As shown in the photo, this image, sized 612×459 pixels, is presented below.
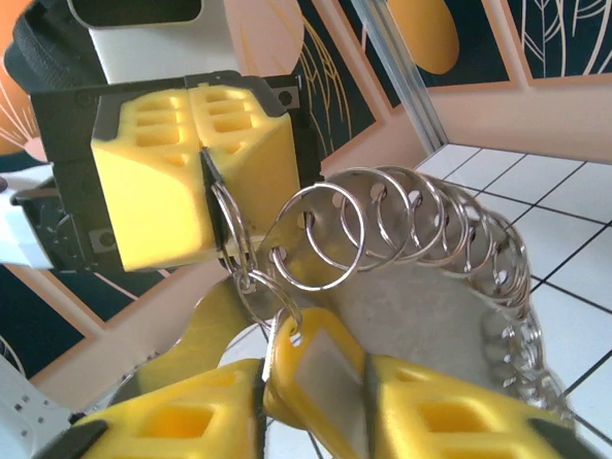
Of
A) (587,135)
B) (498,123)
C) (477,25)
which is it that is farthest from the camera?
(498,123)

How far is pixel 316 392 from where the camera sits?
0.08 m

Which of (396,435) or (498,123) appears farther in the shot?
(498,123)

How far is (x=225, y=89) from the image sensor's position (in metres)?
0.13

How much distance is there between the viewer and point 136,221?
0.10m

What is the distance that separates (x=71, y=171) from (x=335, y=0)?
0.73 m

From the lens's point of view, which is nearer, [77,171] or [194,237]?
[194,237]

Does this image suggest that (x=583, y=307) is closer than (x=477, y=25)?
Yes

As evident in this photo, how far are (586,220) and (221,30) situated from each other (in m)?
0.48

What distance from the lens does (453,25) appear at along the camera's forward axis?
634 mm

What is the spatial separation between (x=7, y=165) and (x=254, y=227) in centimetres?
72.6

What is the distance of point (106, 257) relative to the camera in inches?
6.40

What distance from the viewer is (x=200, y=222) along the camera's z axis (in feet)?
0.28

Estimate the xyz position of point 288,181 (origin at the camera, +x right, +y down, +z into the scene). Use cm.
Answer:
(-0.5, -1.3, 10.8)

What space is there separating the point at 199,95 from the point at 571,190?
0.55m

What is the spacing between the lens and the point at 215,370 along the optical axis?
0.267ft

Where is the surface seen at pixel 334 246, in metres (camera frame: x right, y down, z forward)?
(0.007, 0.004, 0.105)

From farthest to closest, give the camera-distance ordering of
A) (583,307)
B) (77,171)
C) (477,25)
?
1. (477,25)
2. (583,307)
3. (77,171)

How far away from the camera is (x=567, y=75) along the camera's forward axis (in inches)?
20.48

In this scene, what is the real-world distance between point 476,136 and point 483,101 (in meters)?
0.08

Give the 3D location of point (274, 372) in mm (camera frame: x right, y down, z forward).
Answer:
(-6, 29, 82)

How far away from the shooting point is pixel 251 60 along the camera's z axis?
723 mm

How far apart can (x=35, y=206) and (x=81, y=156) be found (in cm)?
12.9
